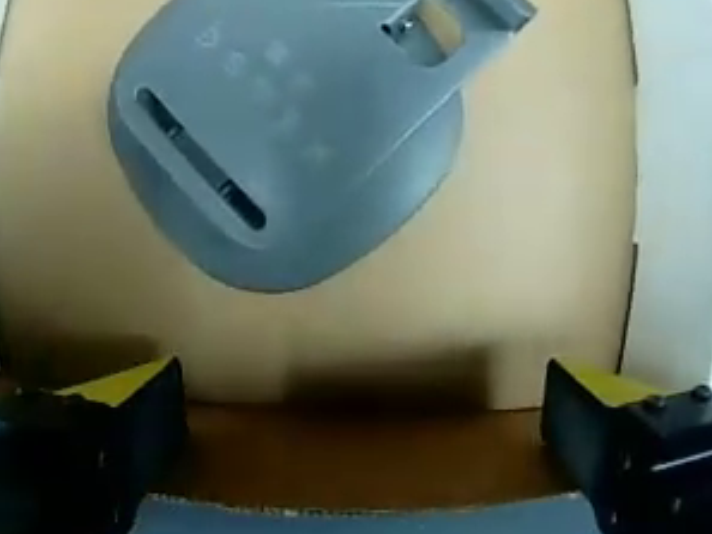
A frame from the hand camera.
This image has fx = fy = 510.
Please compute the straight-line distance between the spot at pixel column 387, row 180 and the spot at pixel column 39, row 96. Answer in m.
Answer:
0.115 metres
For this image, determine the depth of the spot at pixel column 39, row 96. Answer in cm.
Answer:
13.2 centimetres
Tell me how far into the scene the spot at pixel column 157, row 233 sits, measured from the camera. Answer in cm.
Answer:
13.6 centimetres
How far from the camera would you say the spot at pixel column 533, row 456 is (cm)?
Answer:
11.5 centimetres
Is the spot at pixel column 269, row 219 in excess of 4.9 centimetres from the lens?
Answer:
yes
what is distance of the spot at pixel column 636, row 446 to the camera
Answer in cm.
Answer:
7.1 centimetres
